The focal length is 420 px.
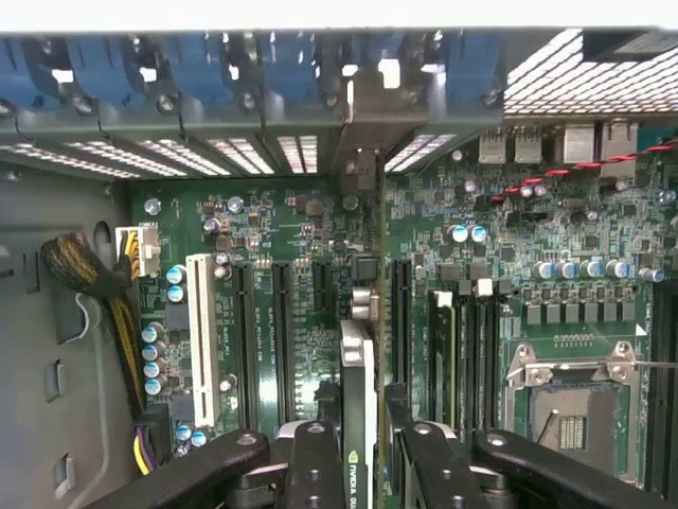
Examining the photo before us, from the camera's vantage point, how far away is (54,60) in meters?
0.095

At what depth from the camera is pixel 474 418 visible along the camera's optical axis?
0.226m

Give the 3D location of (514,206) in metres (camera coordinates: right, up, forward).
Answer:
(0.093, 0.028, 0.218)

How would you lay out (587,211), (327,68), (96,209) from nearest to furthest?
1. (327,68)
2. (96,209)
3. (587,211)

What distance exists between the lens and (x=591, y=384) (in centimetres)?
22.7

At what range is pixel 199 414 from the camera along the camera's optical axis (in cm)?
20.6

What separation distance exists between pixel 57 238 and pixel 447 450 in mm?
146

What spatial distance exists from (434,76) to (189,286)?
15.0cm

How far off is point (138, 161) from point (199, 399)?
0.118m

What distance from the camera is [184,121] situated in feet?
0.347

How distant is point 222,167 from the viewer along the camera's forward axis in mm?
176

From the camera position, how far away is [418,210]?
21.7 cm

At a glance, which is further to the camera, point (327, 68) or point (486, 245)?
point (486, 245)

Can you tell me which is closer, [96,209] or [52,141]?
[52,141]

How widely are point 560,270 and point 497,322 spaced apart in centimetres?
4.3

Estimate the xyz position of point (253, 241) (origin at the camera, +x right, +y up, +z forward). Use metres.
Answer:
(-0.043, 0.009, 0.215)

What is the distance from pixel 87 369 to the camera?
7.08 inches

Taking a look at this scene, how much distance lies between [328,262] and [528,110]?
4.47 inches

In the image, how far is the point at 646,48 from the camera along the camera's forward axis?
82 millimetres

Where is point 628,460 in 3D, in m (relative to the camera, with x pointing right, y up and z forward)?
(0.164, -0.113, 0.232)

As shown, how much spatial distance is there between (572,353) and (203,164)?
211 millimetres

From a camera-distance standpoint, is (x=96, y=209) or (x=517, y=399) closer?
(x=96, y=209)

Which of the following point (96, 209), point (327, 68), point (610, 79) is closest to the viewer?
point (327, 68)
